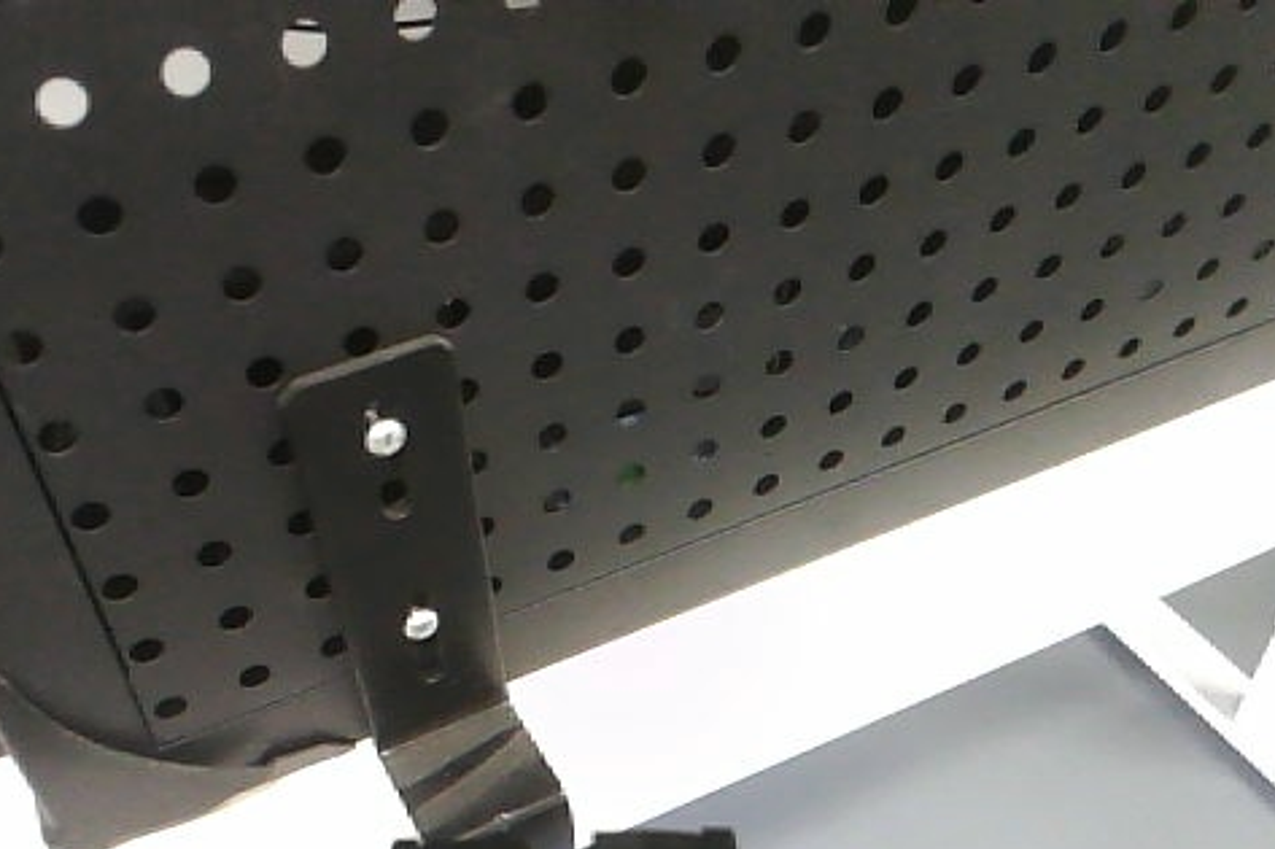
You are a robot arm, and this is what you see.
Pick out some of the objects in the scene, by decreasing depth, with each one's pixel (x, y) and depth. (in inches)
white round object: [421, 623]; 9.9 in
white round object: [384, 437]; 8.6 in

